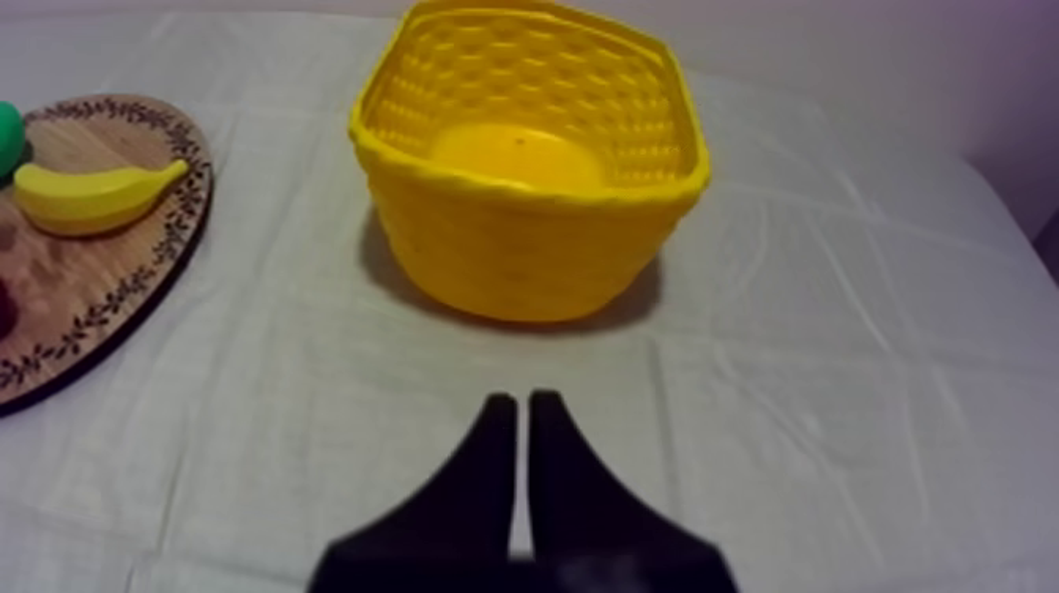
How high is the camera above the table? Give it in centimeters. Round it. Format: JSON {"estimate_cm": 26}
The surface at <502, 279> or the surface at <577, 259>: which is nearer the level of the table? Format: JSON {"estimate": "surface at <502, 279>"}
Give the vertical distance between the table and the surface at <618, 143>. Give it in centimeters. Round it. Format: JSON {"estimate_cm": 3}
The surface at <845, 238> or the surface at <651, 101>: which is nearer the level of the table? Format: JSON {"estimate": "surface at <845, 238>"}
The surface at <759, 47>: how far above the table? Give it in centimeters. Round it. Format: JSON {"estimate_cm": 5}
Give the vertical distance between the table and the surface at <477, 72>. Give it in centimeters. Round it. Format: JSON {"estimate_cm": 5}
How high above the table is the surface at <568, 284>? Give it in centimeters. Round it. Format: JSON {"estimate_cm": 4}
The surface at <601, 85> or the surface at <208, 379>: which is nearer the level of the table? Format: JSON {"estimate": "surface at <208, 379>"}
